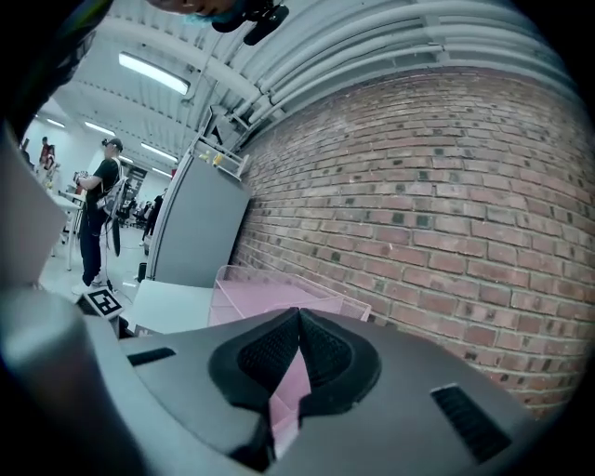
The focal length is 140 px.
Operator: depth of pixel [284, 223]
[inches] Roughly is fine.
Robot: 31 in
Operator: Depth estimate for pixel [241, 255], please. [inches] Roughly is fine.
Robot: 40 in
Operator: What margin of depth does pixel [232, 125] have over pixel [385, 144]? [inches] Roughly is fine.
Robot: 43 in
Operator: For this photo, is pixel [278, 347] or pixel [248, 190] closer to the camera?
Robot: pixel [278, 347]
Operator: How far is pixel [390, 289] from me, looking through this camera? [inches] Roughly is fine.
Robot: 15 in
